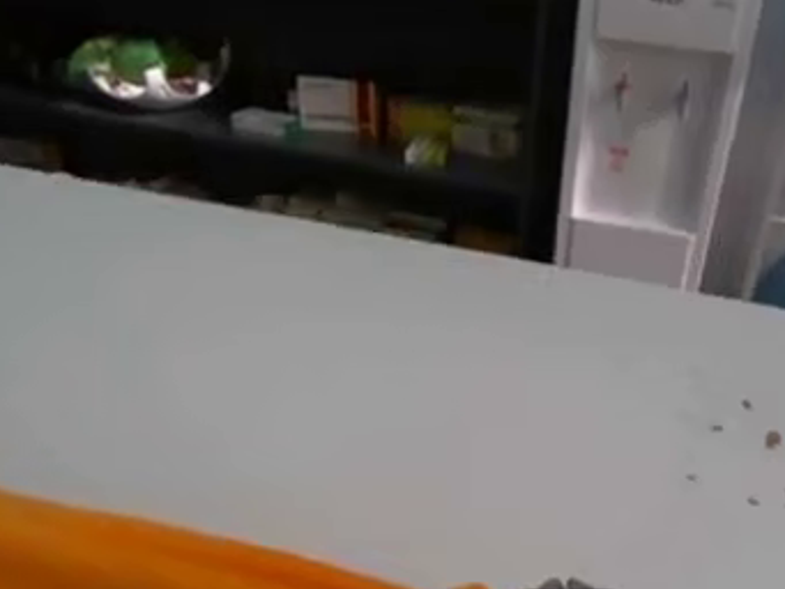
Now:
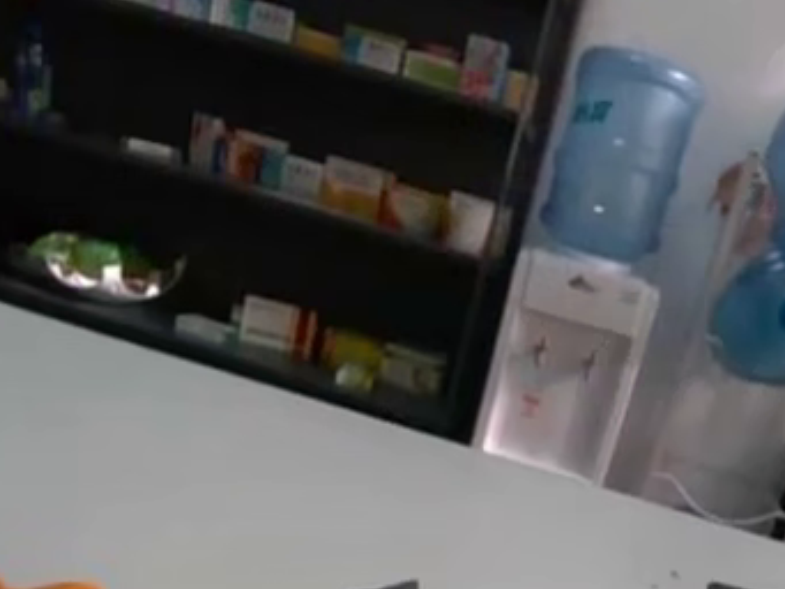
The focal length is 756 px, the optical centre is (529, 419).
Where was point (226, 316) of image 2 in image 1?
[283, 104]
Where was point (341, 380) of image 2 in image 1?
[411, 159]
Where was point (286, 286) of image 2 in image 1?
[338, 55]
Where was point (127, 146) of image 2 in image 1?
out of view
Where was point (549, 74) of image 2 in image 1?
out of view
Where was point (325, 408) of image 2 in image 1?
[325, 230]
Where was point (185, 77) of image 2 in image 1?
out of view
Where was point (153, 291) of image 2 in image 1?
[203, 88]
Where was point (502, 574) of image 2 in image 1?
[519, 437]
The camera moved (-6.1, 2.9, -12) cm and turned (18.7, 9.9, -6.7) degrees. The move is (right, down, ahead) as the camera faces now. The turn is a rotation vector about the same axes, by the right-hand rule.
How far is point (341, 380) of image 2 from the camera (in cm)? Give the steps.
In image 1: (411, 159)
Lens distortion: small
Corrected for the turn = (411, 159) rotated by (-18.7, -9.9, 6.7) degrees = (299, 391)
Disparity in x = 299 - 341 = -42 px
Pixels from centre = 299 - 529 = -230 px
Depth = (focal length * move right - pixels from centre * move ahead) / disparity = (756 * (-6.1) - (-230) * (-12)) / (-42) = (-4611.6 - 2760) / (-42) = -7371.6 / (-42) = 175.5 cm
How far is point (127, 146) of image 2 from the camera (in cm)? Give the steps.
In image 1: out of view, so can't triangulate
Estimated depth ≈ 181.1 cm
